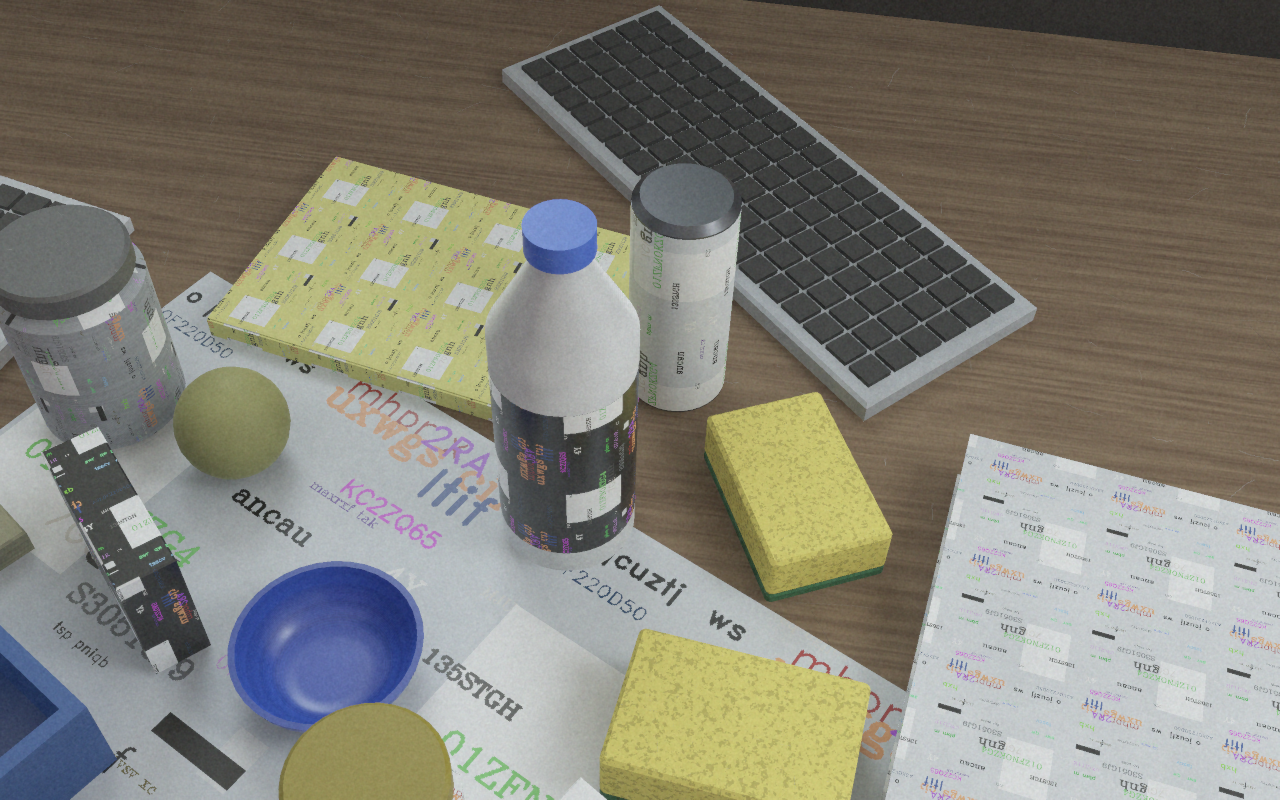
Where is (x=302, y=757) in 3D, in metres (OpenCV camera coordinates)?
(-0.123, 0.130, 0.510)

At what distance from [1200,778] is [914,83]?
520mm

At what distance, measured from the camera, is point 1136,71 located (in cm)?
96.0

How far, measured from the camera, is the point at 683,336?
2.309 ft

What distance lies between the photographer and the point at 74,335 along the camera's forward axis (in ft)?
2.156

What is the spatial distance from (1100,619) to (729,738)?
0.182 m

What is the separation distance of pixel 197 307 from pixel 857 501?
15.29 inches

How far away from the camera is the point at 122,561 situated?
59.8 cm

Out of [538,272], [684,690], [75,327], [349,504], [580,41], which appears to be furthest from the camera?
[580,41]

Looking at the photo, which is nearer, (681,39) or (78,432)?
(78,432)

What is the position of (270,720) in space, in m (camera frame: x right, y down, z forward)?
(-0.158, 0.137, 0.600)

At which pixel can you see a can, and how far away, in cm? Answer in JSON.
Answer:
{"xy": [683, 282], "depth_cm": 67.5}

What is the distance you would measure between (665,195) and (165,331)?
26.5 centimetres

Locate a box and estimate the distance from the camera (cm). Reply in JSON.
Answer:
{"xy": [127, 549], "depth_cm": 60.2}

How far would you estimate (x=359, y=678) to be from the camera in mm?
640

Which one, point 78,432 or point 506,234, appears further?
point 506,234

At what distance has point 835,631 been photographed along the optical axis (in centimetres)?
66.8

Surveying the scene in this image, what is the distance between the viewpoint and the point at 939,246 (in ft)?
2.692

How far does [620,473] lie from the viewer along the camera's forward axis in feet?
2.119
